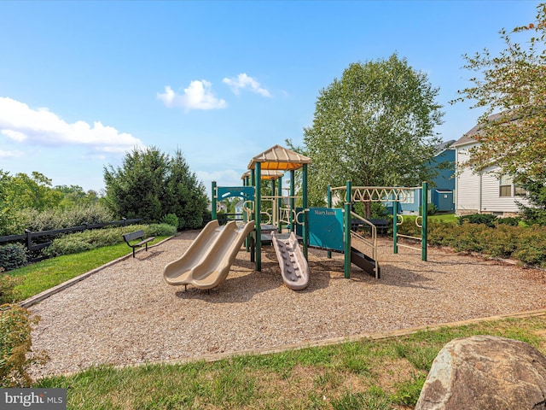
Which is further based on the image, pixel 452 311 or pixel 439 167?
pixel 439 167

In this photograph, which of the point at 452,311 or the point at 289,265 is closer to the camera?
the point at 452,311

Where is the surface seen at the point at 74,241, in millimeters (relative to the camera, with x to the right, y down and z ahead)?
(-7513, 1373, 10469)

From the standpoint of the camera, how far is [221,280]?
561 centimetres

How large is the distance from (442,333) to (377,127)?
38.0ft

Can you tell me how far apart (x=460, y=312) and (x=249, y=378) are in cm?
394

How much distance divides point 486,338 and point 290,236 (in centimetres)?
529

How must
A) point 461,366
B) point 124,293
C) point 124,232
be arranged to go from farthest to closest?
point 124,232, point 124,293, point 461,366

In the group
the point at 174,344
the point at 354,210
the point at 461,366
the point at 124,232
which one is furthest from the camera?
the point at 354,210

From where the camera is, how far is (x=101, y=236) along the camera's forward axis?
1166cm

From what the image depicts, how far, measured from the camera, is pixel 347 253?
22.2 feet

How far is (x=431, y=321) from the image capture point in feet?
14.2

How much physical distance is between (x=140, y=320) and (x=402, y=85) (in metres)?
15.2

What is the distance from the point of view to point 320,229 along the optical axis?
7281mm

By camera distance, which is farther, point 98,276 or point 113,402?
point 98,276

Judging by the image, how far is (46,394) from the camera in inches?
98.0

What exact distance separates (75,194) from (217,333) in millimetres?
69703

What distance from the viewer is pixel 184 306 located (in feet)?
16.6

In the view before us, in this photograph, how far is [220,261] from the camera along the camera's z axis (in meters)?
6.50

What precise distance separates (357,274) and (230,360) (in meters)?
4.86

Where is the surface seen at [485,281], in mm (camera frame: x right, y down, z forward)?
(5030, 1804, 6531)

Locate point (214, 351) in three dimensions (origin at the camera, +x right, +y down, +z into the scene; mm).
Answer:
(-740, 1852, 3498)

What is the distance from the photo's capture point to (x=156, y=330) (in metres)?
4.10
